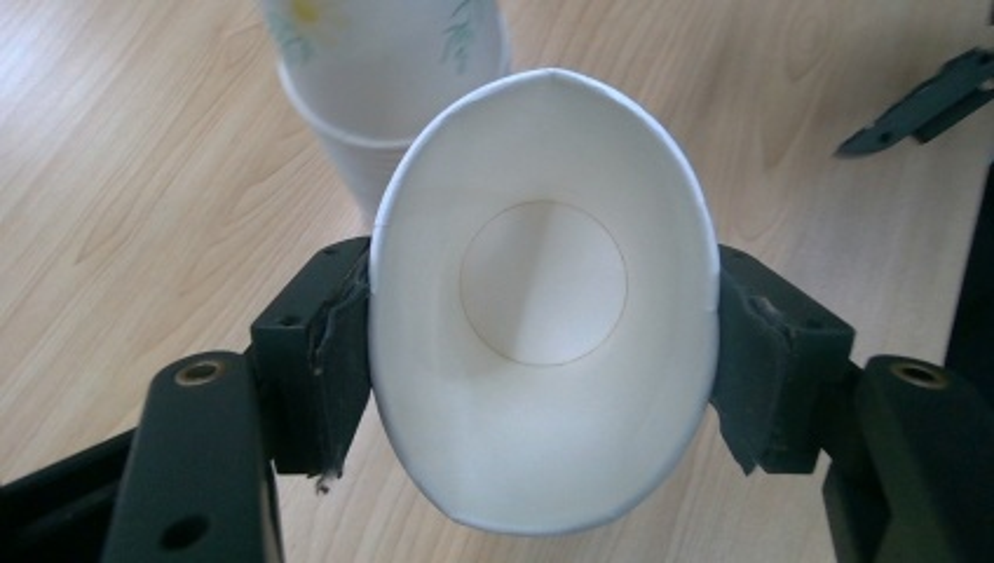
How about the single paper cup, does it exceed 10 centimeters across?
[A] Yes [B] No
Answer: B
